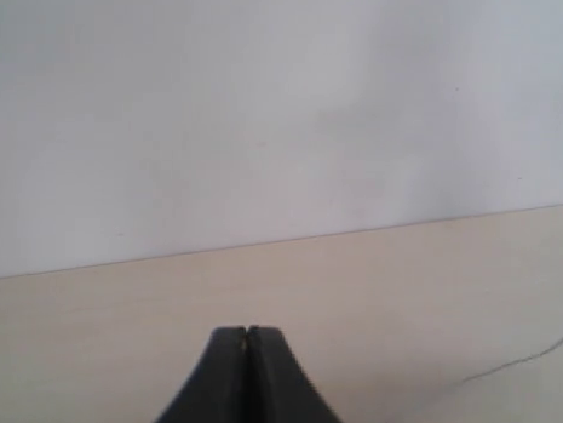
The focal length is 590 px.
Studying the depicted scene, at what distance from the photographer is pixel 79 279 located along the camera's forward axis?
663 mm

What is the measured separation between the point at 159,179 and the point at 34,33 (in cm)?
19.5

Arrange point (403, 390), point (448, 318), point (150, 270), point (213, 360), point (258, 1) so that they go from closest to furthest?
point (213, 360)
point (403, 390)
point (448, 318)
point (258, 1)
point (150, 270)

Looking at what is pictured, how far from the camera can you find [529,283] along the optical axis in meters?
0.598

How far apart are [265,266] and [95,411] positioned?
0.865 feet

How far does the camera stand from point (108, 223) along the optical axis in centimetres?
67.3

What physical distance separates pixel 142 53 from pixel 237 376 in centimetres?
55.7

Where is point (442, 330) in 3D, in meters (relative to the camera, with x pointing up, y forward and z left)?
(-0.103, 0.531, -0.140)

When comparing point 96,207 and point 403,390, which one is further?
point 96,207

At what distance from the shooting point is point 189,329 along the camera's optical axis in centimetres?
55.3

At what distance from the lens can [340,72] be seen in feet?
2.144

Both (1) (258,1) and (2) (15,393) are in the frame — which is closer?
(2) (15,393)

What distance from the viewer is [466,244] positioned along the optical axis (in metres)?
0.686

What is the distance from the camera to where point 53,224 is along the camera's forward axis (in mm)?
660

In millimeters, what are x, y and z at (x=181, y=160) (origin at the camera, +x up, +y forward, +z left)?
(57, 658, 112)

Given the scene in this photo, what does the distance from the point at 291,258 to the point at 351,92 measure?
0.197 meters

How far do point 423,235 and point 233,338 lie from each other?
2.067 feet

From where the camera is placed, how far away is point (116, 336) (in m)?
0.548

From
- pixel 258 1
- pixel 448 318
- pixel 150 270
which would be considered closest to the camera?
pixel 448 318

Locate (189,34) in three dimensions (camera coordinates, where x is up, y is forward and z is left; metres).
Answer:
(0.180, 0.604, 0.094)

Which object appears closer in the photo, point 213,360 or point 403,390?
point 213,360

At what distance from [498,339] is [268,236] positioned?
29.7cm

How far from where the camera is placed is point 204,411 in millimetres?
83
